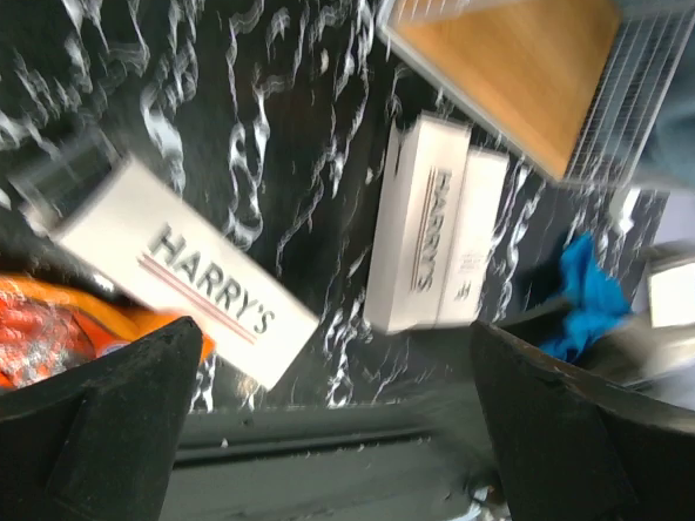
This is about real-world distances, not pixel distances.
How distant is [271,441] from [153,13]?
1.029ft

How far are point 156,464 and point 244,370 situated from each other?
0.185m

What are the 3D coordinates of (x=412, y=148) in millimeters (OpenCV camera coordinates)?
(48, -83, 342)

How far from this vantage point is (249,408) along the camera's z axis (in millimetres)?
344

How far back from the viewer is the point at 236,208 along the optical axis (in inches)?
11.75

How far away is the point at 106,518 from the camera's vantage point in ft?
0.279

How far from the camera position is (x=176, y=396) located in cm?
12.3

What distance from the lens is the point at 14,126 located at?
0.219m

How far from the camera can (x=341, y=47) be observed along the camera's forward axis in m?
0.317

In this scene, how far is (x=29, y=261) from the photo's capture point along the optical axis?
0.236 m

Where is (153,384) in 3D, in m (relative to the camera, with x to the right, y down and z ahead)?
(-0.046, 0.029, 0.106)

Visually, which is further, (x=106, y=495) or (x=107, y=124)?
(x=107, y=124)

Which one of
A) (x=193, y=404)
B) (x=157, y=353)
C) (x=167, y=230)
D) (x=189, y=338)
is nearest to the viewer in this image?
(x=157, y=353)

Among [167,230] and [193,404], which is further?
[193,404]

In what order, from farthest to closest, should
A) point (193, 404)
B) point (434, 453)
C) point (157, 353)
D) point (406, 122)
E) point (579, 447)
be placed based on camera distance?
point (434, 453)
point (406, 122)
point (193, 404)
point (157, 353)
point (579, 447)

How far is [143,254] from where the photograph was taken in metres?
0.233

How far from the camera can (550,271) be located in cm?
57.0

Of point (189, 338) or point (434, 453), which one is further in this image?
point (434, 453)

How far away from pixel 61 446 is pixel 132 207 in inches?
6.86

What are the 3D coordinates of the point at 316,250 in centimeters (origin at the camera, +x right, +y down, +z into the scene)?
(-2.3, -0.7, 34.6)

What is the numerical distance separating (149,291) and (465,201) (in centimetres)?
25.6

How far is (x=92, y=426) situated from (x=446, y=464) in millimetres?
516

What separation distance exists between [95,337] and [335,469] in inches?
10.39
